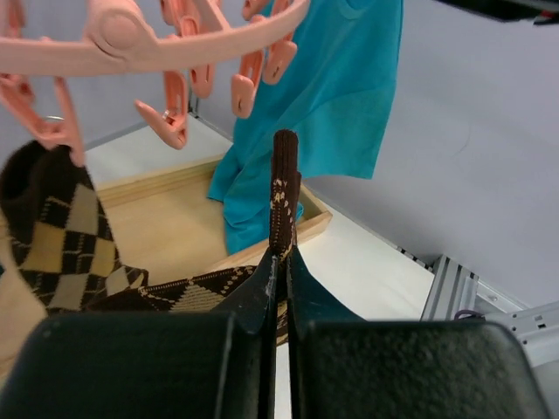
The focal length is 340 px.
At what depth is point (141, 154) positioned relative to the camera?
0.708 m

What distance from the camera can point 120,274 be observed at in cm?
34.3

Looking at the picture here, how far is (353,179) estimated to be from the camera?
78.0 centimetres

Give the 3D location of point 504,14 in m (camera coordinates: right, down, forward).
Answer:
(0.143, -0.128, 0.221)

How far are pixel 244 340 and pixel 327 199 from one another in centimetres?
80.4

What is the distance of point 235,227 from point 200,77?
1.261ft

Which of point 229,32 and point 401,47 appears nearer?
point 229,32

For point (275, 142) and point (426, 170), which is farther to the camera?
point (426, 170)

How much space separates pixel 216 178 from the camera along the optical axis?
2.207ft

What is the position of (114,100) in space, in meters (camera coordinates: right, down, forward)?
(-0.349, -0.226, 0.697)

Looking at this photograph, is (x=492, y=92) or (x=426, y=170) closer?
(x=492, y=92)

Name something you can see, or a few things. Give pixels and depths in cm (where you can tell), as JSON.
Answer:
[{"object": "hanger", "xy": [123, 39]}, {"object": "argyle sock", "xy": [284, 187], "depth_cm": 13.5}]

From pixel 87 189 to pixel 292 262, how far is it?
181 mm

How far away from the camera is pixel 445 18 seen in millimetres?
547

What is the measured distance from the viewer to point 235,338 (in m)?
0.038

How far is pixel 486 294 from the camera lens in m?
0.716

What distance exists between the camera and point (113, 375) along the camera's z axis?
1.21 inches

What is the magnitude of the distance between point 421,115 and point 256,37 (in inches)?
20.42
